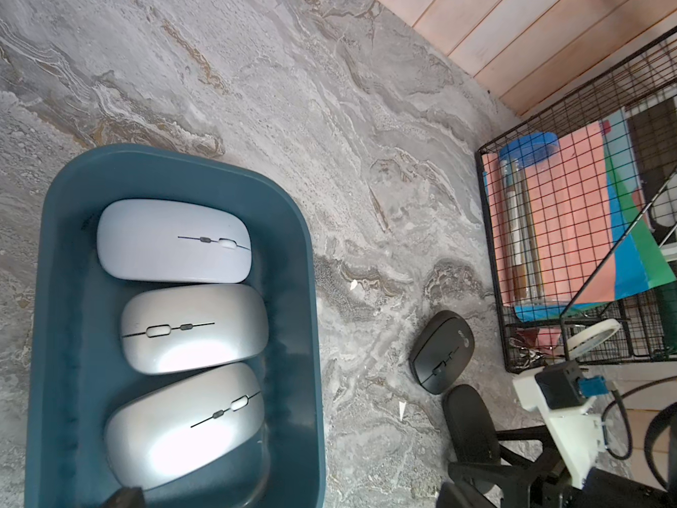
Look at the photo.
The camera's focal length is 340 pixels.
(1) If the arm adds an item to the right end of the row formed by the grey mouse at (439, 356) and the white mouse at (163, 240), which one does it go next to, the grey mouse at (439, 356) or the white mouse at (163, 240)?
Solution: the grey mouse
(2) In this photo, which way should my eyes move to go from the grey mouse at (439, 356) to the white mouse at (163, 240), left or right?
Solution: left
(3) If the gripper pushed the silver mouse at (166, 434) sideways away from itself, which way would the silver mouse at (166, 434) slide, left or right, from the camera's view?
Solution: left
